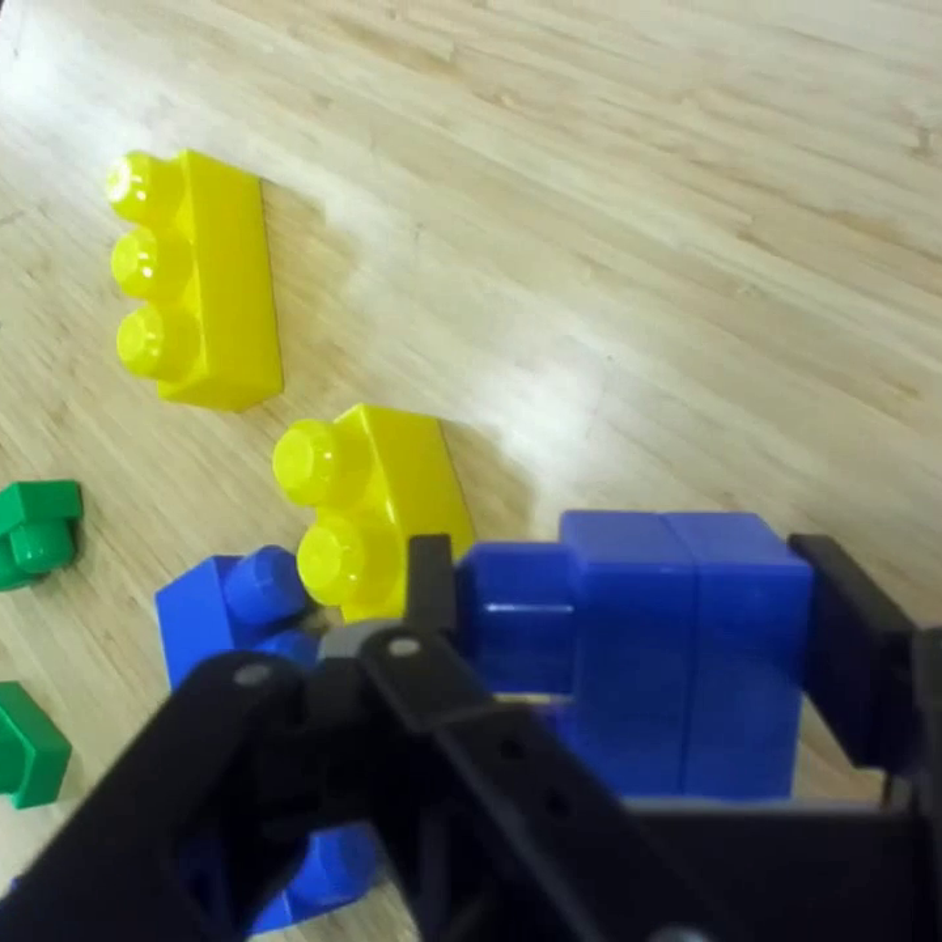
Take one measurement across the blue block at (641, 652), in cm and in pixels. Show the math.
Actual size ≈ 1.8 cm
Edge pixels: (577, 654), (694, 651)
Size in pixels = √((694 − 577)² + (654 − 651)²) = 117 px
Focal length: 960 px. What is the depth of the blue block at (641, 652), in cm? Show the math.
Distance = focal length × actual size ÷ size in pixels = 960 × 1.8 ÷ 117 = 14.8 cm
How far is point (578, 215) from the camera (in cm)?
30.1
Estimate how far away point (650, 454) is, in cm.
27.4
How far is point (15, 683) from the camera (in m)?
0.484
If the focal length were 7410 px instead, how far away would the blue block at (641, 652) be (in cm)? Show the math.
Distance = focal length × actual size ÷ size in pixels = 7410 × 1.8 ÷ 117 = 114.0 cm
